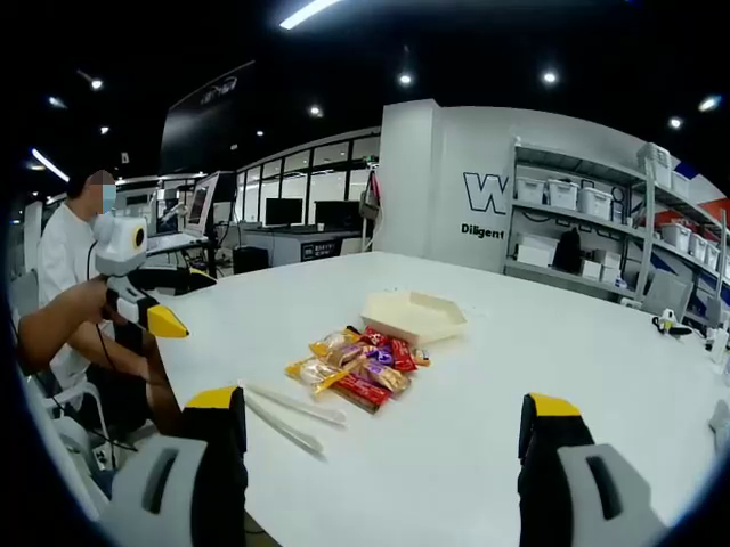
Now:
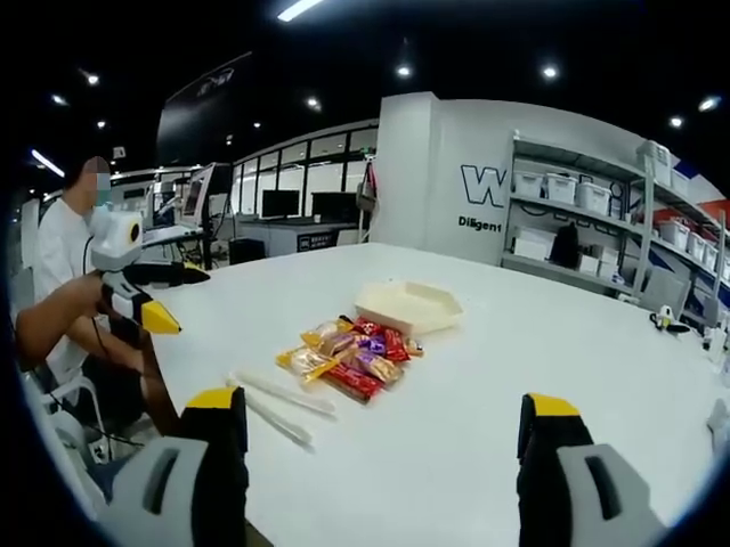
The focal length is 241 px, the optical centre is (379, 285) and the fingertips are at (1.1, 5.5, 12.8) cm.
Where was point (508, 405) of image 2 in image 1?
[511, 410]
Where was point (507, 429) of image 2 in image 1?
[510, 433]
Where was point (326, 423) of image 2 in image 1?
[336, 432]
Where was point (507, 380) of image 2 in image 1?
[510, 386]
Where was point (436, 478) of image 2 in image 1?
[442, 482]
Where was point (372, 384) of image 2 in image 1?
[381, 394]
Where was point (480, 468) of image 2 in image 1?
[484, 472]
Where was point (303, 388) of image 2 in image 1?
[313, 398]
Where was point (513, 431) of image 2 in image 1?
[516, 433]
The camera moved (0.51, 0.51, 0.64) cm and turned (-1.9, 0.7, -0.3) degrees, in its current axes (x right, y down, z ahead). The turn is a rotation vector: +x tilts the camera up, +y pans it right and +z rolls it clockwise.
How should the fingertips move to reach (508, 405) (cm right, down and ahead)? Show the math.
In image 1: (511, 410)
Lens distortion: too large to triangulate
Estimated depth ≈ 23.1 cm
Right of the camera ≈ 15.3 cm
Down from the camera ≈ 14.2 cm
Offset = (right, down, depth) - fingertips = (15.3, 14.2, 23.1) - (1.1, 5.5, 12.8) = (14.2, 8.7, 10.3) cm
If I closed now, would that point be between the fingertips? no
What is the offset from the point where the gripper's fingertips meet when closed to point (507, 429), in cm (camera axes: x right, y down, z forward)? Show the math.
In image 1: (510, 433)
Lens distortion: too large to triangulate
Estimated depth ≈ 19.5 cm
Right of the camera ≈ 13.5 cm
Down from the camera ≈ 15.2 cm
Offset = (right, down, depth) - fingertips = (13.5, 15.2, 19.5) - (1.1, 5.5, 12.8) = (12.4, 9.7, 6.7) cm
If I closed now, would that point be between the fingertips? no
